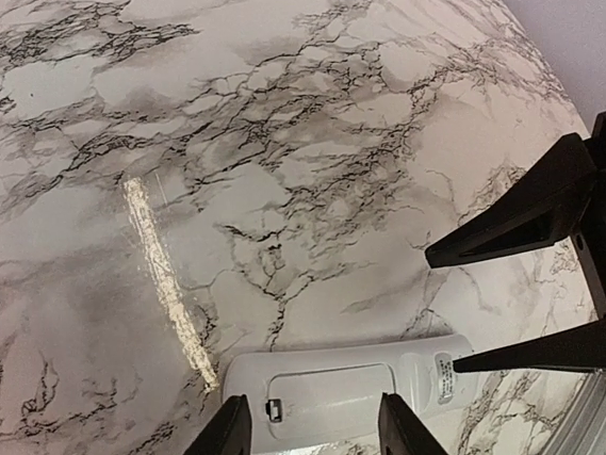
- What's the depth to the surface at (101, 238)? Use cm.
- 14.7 centimeters.
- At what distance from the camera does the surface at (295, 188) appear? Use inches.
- 7.6 inches.
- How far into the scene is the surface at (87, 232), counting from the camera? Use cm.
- 14.4 centimeters.
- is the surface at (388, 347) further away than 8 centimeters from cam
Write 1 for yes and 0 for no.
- 1
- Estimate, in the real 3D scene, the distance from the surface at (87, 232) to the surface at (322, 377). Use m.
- 0.123 meters.
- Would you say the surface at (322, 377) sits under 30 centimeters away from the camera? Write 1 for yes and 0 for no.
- 1
